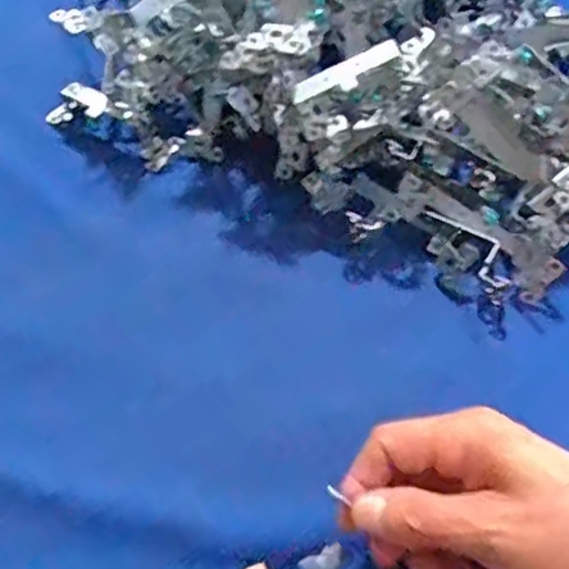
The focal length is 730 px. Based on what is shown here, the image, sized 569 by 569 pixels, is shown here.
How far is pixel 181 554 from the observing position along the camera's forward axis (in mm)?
383

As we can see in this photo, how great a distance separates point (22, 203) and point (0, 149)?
59 mm

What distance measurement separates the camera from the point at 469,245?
17.42 inches

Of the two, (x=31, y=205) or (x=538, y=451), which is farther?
(x=31, y=205)

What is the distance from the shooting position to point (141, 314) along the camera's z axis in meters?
0.45

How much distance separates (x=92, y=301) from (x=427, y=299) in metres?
0.21

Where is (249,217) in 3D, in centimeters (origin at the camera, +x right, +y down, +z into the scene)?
(-2.3, -4.4, 48.1)

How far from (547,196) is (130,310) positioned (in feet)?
0.86

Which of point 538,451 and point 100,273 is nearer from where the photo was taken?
point 538,451

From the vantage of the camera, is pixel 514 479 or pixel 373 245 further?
pixel 373 245

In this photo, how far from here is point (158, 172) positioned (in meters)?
0.51

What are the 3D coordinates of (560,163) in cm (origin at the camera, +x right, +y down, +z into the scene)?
(17.1, -7.5, 44.8)

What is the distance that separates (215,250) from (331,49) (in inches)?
6.45

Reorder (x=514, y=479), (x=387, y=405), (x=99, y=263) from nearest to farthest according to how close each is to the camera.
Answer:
(x=514, y=479) < (x=387, y=405) < (x=99, y=263)

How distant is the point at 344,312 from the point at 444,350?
0.209 feet

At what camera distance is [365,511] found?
327 millimetres

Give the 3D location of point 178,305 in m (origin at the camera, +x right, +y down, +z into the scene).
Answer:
(-0.065, 0.013, 0.452)

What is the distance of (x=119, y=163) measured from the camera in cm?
51.6

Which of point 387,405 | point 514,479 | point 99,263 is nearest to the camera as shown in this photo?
point 514,479

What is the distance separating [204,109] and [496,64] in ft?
0.66

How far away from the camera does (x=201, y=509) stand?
396 millimetres

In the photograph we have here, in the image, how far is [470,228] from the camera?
44.4cm

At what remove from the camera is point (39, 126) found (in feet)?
1.76
